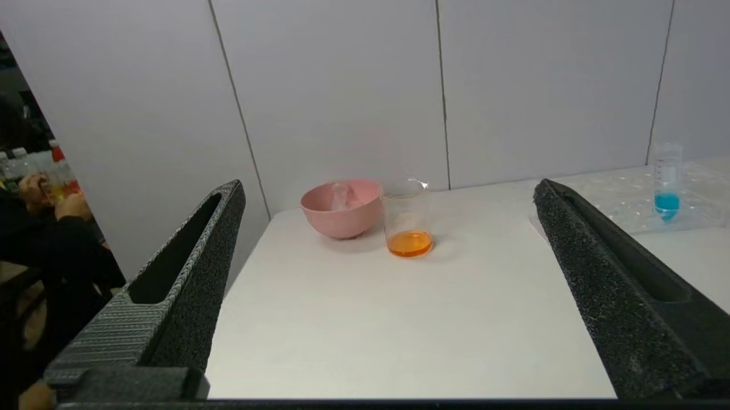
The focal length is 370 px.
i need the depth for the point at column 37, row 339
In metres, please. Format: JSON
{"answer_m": 0.885}
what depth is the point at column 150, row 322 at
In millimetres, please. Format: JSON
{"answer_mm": 69}
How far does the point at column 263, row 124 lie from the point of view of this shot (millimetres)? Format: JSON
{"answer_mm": 747}
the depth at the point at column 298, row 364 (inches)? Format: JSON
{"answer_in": 16.4}
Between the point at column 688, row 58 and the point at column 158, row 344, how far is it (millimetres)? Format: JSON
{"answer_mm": 908}
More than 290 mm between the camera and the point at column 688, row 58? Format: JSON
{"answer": true}
